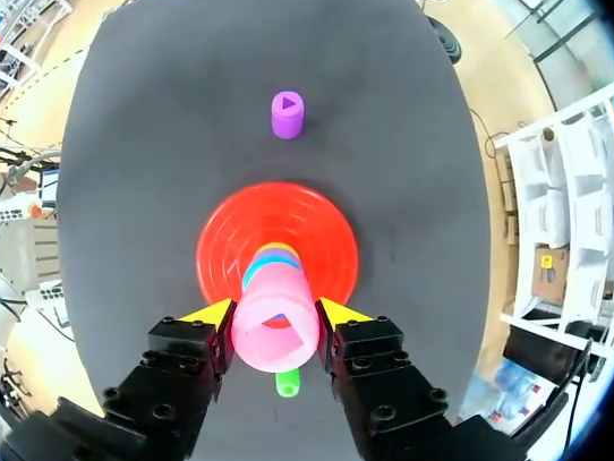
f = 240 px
Of the point at column 290, row 204 and the pink cylinder at pixel column 272, row 338, nearest the camera position is the pink cylinder at pixel column 272, row 338.
Judging by eye, the point at column 159, row 113 is 9.6 inches from the camera.
A straight line from the pink cylinder at pixel column 272, row 338 to the point at column 227, row 321 would be 0.8 inches long.
The segment joining the point at column 393, row 241 and the point at column 253, row 395 has a length of 10.3 inches.
The point at column 227, row 321 has a depth from the camera of 3.7 inches.
Relative to the camera, the point at column 271, row 227 sits at a depth of 9.2 inches.
